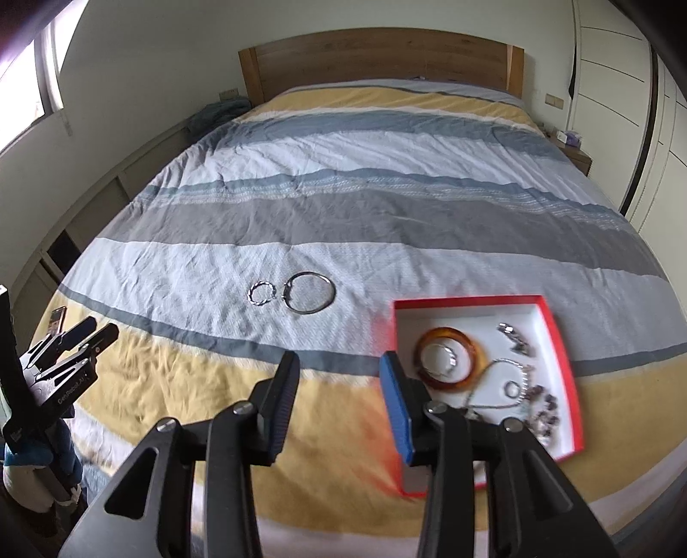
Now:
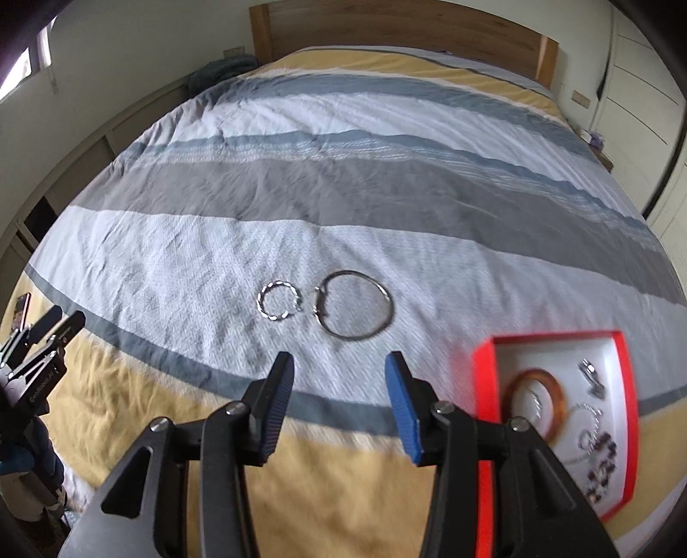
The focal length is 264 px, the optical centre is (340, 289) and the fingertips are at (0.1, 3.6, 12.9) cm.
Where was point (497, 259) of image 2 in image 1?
[421, 254]
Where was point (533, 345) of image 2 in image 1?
[440, 309]
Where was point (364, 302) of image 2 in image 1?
[316, 290]
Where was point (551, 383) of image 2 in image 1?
[465, 340]
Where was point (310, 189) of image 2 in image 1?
[286, 220]
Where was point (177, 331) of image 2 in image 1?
[195, 317]
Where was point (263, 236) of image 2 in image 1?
[253, 255]
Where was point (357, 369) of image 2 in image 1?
[307, 330]
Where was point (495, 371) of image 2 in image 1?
[396, 325]
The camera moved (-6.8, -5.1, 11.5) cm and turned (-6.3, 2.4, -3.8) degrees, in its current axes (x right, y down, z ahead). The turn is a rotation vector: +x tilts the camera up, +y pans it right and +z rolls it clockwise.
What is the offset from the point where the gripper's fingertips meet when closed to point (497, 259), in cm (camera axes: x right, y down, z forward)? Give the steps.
In image 1: (421, 254)
Lens distortion: too large to triangulate
Estimated depth: about 25.5 cm
Right of the camera: about 17.4 cm
Down from the camera: about -3.4 cm
From the fingertips = (right, down, depth) - fingertips = (17.4, -3.4, 25.5) - (0.1, 3.6, 12.9) = (17.3, -7.0, 12.6) cm
Between the fingers? no
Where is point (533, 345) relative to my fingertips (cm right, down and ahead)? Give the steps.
In image 1: (440, 309)
Lens distortion: too large to triangulate
Estimated depth: about 18.5 cm
Right of the camera: about 17.2 cm
Down from the camera: about 5.0 cm
From the fingertips = (right, down, depth) - fingertips = (17.2, 5.0, 18.5) - (0.1, 3.6, 12.9) = (17.1, 1.4, 5.6) cm
Between the fingers? no
